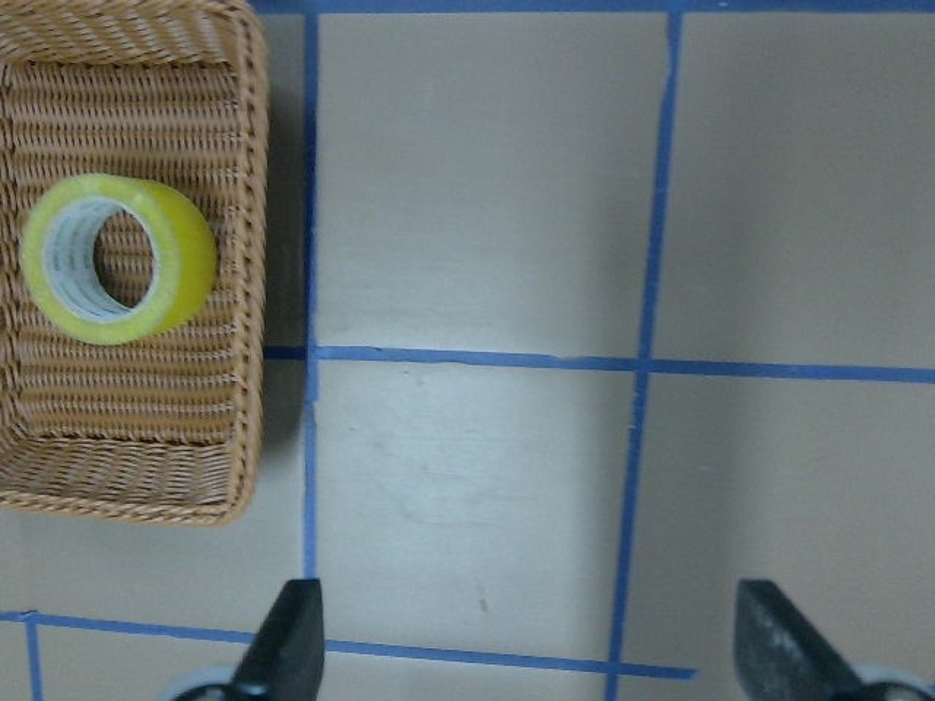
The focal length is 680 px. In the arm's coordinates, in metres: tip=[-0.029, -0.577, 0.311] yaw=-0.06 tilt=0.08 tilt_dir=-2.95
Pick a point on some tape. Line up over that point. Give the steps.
Tape: at (66, 219)
Spot straight below the gripper: (526, 372)
Offset right in the picture ≈ -0.299 m
Offset up in the picture ≈ 0.114 m
Picture right, in the arm's axes = (cos(yaw), sin(yaw)) = (cos(-0.06), sin(-0.06)) = (0.998, -0.060)
Picture up, in the arm's axes = (-sin(yaw), cos(yaw)) = (0.060, 0.998)
Move = offset right × picture right + offset up × picture up = -0.299 × (0.998, -0.060) + 0.114 × (0.060, 0.998) = (-0.292, 0.132) m
Goal = tip + move = (-0.029, -0.577) + (-0.292, 0.132) = (-0.321, -0.445) m
Length of the move = √((-0.292)² + 0.132²) = 0.320 m
Already lined up (within 0.02 m)? 0.320 ≥ 0.02, so no
